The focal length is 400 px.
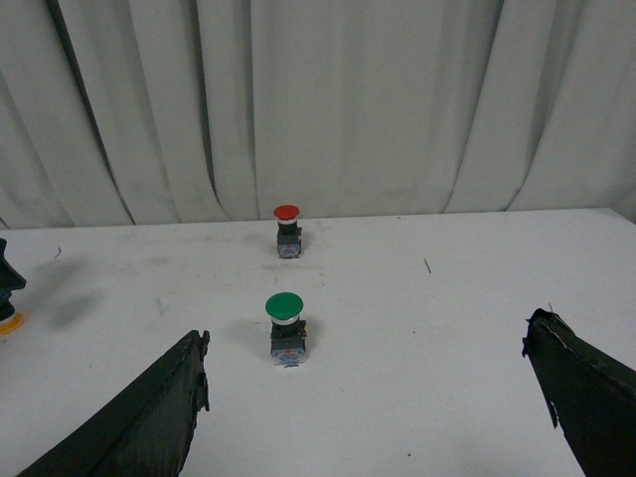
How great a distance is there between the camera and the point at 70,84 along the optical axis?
569mm

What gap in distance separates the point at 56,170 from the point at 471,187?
0.692 m

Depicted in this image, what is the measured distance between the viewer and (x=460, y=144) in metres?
0.632

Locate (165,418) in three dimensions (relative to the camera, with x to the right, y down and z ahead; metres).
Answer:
(-0.031, 0.035, 0.079)

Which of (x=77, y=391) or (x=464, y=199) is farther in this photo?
(x=464, y=199)

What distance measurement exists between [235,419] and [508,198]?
0.583m

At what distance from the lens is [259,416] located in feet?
1.233

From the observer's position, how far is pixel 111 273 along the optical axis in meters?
0.588

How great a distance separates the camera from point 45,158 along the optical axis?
0.625 m

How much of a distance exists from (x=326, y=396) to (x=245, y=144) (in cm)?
40.4

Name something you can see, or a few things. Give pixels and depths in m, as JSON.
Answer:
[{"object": "yellow cap", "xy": [8, 322], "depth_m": 0.489}]

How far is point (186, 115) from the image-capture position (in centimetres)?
58.4

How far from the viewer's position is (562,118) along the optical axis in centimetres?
60.2

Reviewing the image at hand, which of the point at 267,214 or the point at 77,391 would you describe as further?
the point at 267,214

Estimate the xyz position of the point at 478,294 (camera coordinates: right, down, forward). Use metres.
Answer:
(0.212, 0.068, 0.526)

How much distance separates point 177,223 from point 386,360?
46.6 centimetres

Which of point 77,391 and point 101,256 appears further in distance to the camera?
point 101,256

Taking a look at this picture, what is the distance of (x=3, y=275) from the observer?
1.407 feet
